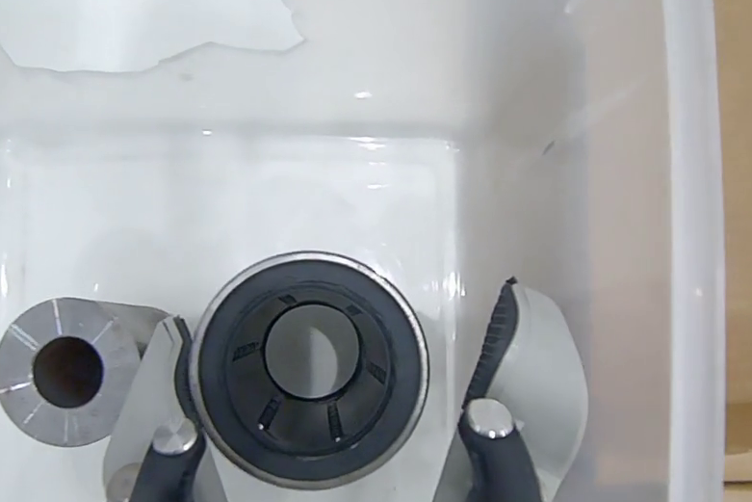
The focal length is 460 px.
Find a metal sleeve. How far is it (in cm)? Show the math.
Pixel: (63, 375)
Opposite edges: (31, 437), (96, 302)
Size in the image = √((96 − 31)² + (437 − 302)²) = 150 px
Actual size ≈ 3.8 cm
Distance = focal length × actual size / size in the image = 460 × 3.8 / 150 = 11.7 cm
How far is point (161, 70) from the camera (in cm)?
13.1
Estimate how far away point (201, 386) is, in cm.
10.0
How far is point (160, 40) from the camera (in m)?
0.117
